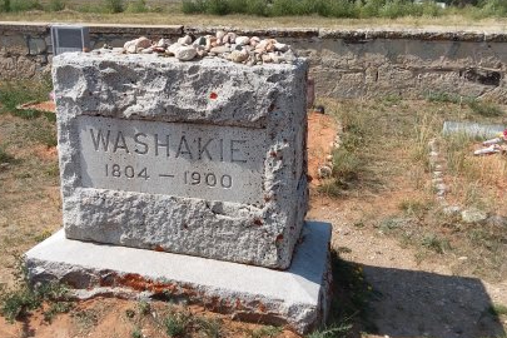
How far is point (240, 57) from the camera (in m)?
3.170
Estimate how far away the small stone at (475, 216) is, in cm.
472.7
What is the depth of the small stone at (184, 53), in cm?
319.5
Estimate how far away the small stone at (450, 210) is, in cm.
484.0
